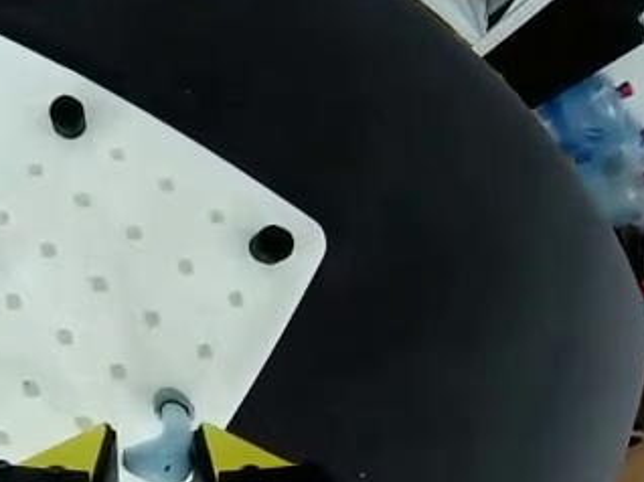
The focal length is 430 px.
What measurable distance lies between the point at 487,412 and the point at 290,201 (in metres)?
0.14

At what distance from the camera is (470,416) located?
0.606ft

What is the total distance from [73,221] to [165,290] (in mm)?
37

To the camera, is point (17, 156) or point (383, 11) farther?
point (383, 11)

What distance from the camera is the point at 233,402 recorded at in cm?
13.0

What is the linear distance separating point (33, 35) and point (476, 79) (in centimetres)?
23.5

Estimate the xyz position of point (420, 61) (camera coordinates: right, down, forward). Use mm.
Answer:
(60, -95, 217)

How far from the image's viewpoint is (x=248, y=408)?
0.14m

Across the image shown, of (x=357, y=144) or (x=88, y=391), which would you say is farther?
(x=357, y=144)

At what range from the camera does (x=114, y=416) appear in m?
0.11

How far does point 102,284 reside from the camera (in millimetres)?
118

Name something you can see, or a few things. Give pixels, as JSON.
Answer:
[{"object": "light blue earbud", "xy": [156, 444]}]

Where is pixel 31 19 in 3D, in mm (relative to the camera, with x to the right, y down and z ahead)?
(-110, -98, 131)

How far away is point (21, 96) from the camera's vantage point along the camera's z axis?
4.62 inches

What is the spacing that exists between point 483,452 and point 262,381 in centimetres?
12.7

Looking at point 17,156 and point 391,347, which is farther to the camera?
point 391,347

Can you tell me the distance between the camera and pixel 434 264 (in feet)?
0.62

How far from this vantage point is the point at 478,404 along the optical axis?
0.19 m
